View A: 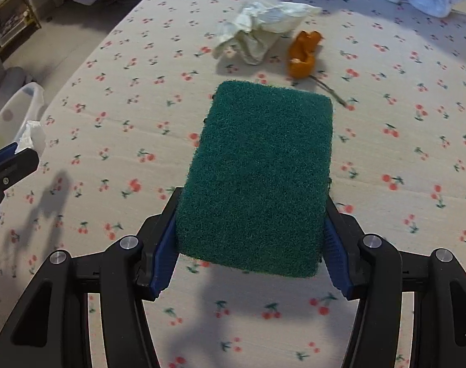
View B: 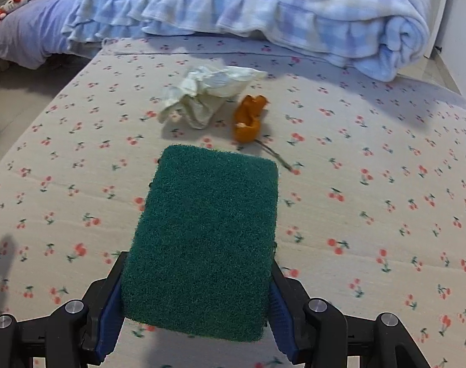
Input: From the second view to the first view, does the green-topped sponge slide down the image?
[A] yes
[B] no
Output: [B] no
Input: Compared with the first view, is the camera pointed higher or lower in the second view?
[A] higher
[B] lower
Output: [A] higher
